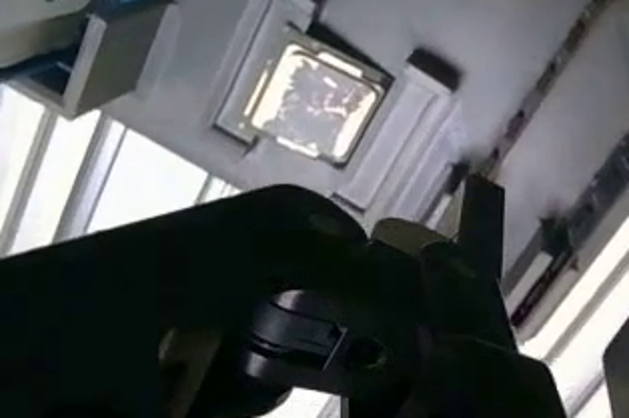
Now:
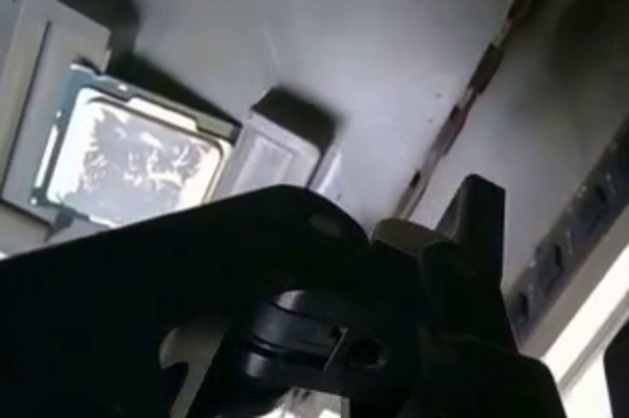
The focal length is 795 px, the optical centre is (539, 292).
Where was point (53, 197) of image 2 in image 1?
[256, 122]
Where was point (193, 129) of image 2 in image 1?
[359, 76]
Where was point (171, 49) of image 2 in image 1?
[346, 19]
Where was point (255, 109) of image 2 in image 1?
[409, 61]
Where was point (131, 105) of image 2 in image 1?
[320, 57]
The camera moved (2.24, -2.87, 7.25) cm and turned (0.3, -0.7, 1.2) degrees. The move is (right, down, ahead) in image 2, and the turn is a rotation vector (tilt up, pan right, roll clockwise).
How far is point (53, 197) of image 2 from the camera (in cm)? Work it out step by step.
In image 1: (256, 122)
Lens distortion: too large to triangulate
Estimated depth ≈ 17.7 cm
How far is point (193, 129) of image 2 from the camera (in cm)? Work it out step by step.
In image 1: (359, 76)
Lens distortion: small
Corrected for the turn = (359, 76) rotated by (-0.3, 0.7, -1.2) degrees = (365, 85)
Disparity in x = 365 - 193 = 172 px
Pixels from centre = 365 - 539 = -174 px
Depth = (focal length · move right - pixels from centre · move ahead) / disparity = (795 · 2.24 - (-174) · 7.25) / 172 = (1780.8 - (-1261.5)) / 172 = 3042.3 / 172 = 17.7 cm
